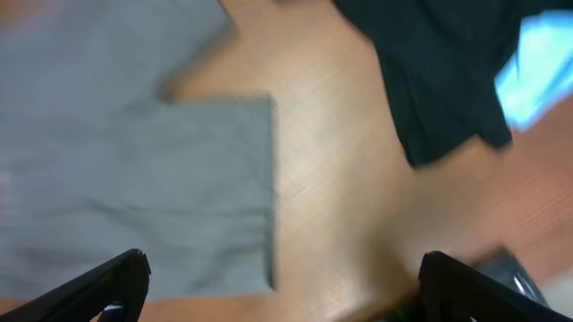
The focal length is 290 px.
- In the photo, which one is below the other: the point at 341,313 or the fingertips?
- The point at 341,313
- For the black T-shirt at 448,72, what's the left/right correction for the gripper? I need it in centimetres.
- Right: 19.9 cm
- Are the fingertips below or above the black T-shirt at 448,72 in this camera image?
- Below
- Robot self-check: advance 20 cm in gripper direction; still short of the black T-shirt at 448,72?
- Yes
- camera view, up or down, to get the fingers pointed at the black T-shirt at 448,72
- Up
